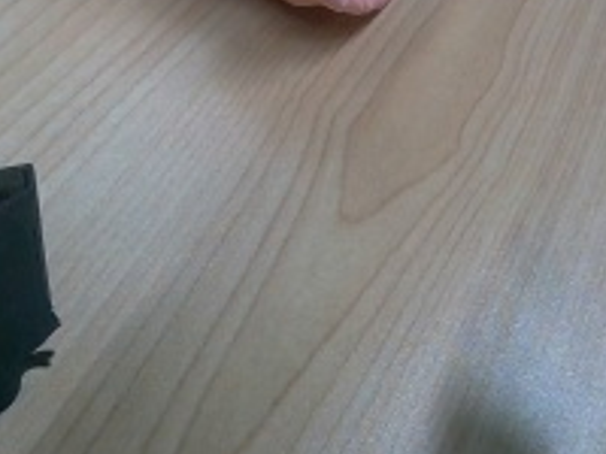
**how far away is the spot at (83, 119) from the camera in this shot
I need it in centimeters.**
Around 13.5 cm.

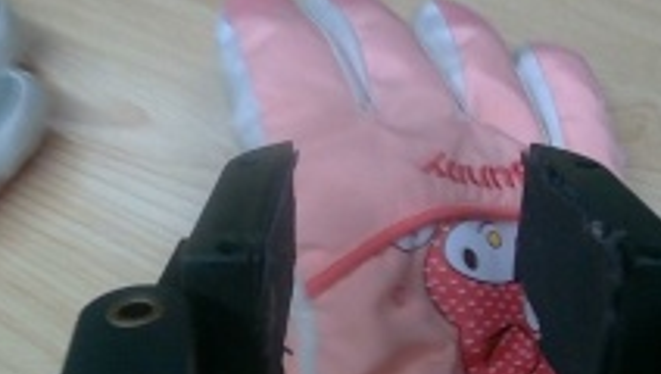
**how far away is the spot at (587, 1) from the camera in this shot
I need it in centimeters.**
Around 23.6 cm.

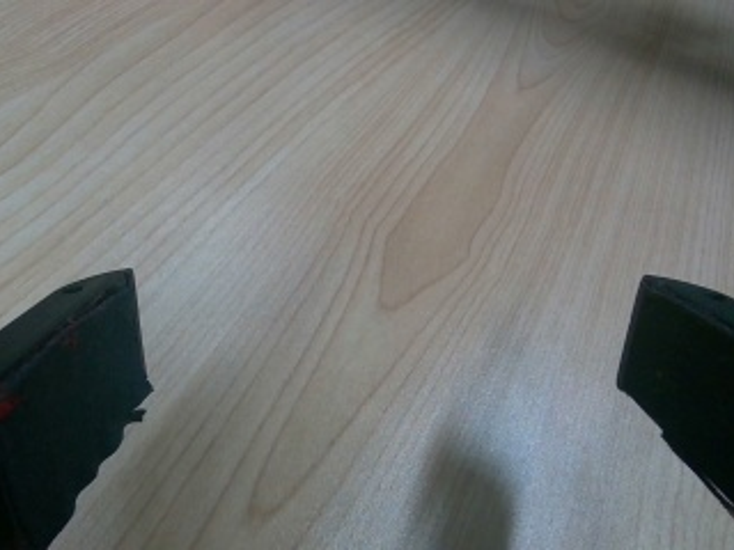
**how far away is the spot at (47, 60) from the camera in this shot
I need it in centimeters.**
Around 16.0 cm.

